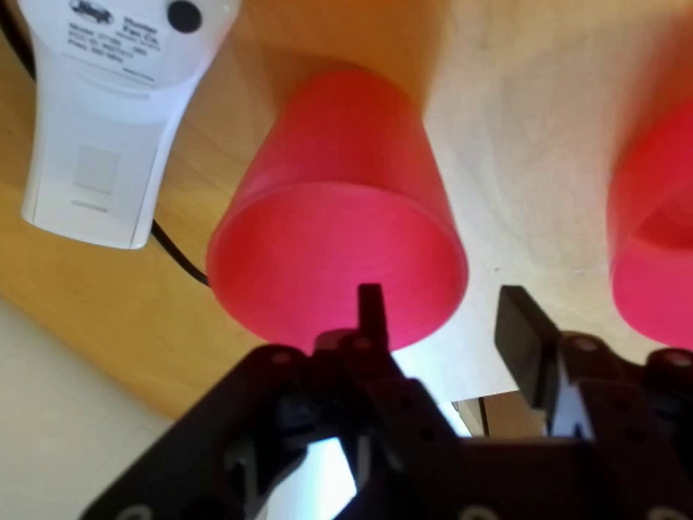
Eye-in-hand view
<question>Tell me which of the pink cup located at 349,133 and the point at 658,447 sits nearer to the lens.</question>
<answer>The point at 658,447.</answer>
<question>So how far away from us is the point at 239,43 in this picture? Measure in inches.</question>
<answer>7.6 inches.</answer>
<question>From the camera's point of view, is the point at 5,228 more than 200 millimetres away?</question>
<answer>Yes.</answer>
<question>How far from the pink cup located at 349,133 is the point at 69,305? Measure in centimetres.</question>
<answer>23.0 centimetres.</answer>
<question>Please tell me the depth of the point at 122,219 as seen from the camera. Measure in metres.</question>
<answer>0.216 metres.</answer>
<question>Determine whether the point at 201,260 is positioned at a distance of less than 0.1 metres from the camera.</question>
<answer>No.</answer>
